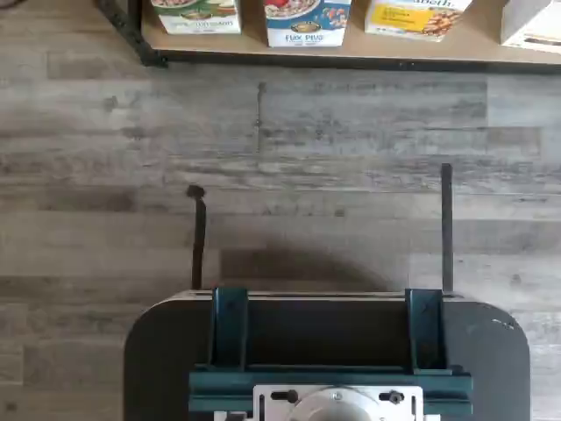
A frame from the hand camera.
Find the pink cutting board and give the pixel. pink cutting board not visible
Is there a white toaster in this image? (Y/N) N
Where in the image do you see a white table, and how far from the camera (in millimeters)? white table not found
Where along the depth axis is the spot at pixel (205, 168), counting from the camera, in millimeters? 990 millimeters
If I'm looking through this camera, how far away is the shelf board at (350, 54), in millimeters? 913 millimeters
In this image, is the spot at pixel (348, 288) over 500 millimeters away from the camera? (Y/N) Y
